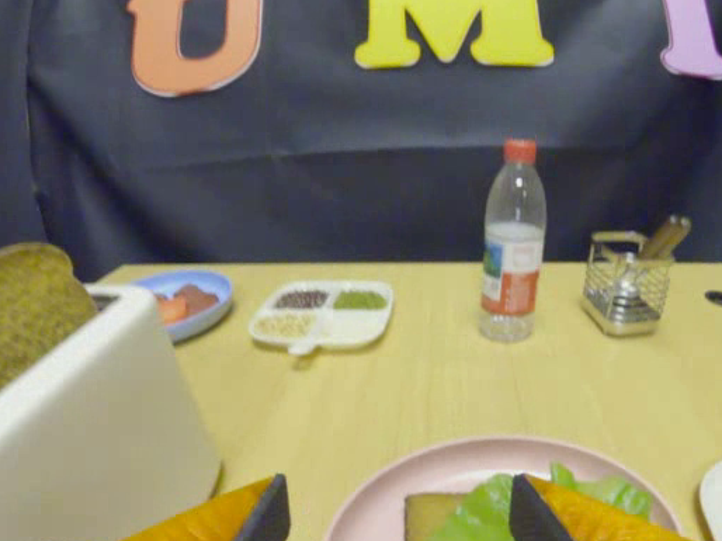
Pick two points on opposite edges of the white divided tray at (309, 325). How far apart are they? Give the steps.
Actual size ≈ 16.2 cm
Edges: (252, 318), (389, 318)
Size in the image = 389 − 252 = 137 px
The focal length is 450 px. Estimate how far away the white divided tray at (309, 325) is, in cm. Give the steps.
Depth = focal length × actual size / size in the image = 450 × 16.2 / 137 = 53.2 cm
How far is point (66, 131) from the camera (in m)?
0.669
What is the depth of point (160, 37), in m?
0.635
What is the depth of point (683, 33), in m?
0.629
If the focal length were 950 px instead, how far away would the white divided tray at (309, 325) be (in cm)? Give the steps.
Depth = focal length × actual size / size in the image = 950 × 16.2 / 137 = 112.3 cm
